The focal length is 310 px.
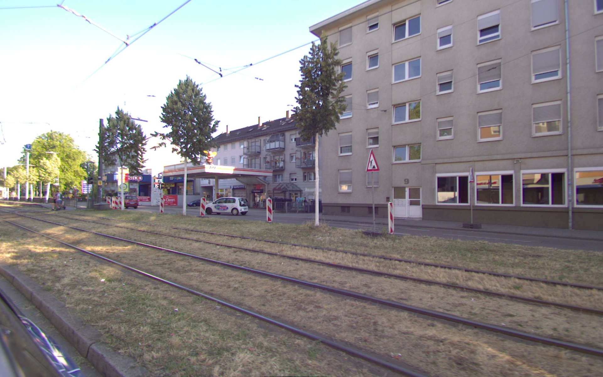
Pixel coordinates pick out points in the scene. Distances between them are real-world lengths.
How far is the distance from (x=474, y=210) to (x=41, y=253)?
19.1 m

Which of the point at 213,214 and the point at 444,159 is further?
the point at 213,214

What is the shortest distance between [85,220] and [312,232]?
1649 centimetres

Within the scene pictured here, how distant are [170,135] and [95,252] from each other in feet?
35.3

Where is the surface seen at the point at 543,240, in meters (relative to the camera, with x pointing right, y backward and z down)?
(9.80, -12.44, 2.05)

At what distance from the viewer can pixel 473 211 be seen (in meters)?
15.5

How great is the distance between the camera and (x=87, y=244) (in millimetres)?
9796

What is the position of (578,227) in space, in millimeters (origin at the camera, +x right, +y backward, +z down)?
(13339, -14869, 1840)

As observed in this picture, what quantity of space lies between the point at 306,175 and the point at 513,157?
30.3 metres

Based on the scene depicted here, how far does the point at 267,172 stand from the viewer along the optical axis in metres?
49.2

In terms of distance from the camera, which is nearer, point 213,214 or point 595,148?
point 595,148

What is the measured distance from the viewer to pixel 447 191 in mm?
20796

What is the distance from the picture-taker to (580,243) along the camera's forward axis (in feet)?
37.9

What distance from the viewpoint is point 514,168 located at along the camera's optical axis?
1653 cm

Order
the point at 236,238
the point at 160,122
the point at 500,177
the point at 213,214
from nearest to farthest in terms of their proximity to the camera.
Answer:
the point at 236,238 < the point at 500,177 < the point at 160,122 < the point at 213,214

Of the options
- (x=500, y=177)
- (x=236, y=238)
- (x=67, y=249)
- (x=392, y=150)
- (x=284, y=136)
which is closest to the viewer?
(x=67, y=249)

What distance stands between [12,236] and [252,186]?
138 ft

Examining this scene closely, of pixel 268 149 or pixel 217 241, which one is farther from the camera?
pixel 268 149

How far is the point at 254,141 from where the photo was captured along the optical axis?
5356cm

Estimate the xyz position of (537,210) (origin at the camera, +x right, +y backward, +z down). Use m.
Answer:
(12.15, -15.79, 1.10)

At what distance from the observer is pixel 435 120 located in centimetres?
1914

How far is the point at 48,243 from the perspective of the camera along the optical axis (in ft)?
33.0

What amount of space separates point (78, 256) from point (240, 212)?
17104mm
